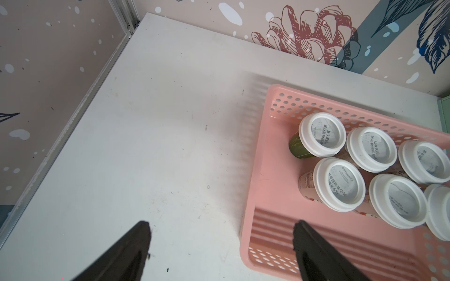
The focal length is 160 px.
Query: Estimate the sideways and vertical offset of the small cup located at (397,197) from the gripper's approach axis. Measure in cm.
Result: right: 25.7, down: 9.0
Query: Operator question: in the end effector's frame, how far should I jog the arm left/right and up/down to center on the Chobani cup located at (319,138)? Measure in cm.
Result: right: 15.7, down: 3.0
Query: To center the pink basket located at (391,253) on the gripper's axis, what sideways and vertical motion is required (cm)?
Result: right: 29.7, down: 20.7
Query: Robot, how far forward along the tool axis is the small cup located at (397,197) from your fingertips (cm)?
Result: 10.6
